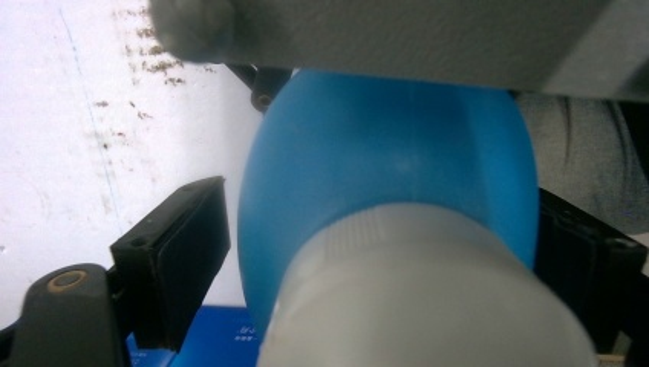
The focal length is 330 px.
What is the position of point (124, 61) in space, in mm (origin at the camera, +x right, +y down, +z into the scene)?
(-141, -86, 232)

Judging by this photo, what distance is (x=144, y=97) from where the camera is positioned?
240mm

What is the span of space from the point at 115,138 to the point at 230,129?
0.296ft

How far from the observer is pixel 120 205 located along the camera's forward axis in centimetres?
27.1

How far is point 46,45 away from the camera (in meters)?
0.231

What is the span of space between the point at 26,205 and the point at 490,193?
0.351 metres

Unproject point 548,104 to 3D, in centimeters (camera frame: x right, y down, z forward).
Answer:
(23.2, -8.2, 34.3)

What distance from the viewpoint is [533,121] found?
344mm

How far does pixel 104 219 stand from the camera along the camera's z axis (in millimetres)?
276

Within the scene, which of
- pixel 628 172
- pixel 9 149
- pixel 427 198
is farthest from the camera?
pixel 628 172

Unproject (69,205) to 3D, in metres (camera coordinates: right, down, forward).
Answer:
(-0.212, 0.018, 0.273)

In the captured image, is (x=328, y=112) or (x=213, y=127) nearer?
(x=328, y=112)

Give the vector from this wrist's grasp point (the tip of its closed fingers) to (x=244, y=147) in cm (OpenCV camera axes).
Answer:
(-7.0, -3.5, 13.5)

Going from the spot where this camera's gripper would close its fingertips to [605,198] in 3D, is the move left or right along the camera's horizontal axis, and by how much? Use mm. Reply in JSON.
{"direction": "right", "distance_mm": 269}

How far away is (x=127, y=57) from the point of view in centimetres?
23.1

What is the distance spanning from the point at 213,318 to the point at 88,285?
249 mm

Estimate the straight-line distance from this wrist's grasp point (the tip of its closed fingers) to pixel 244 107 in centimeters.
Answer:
15.5

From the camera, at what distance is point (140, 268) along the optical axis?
0.219ft

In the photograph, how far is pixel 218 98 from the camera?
0.237 metres

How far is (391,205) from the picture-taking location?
0.062 meters

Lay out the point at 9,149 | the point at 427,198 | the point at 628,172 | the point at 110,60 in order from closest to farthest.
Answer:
the point at 427,198 < the point at 110,60 < the point at 9,149 < the point at 628,172

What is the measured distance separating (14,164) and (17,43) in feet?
0.310

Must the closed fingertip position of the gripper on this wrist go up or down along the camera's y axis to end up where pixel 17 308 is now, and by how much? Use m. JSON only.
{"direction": "down", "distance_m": 0.111}

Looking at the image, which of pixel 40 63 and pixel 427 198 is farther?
pixel 40 63

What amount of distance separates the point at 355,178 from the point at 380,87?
0.018 m

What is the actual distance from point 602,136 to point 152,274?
1.315 feet

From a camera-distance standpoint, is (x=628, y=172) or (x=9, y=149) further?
(x=628, y=172)
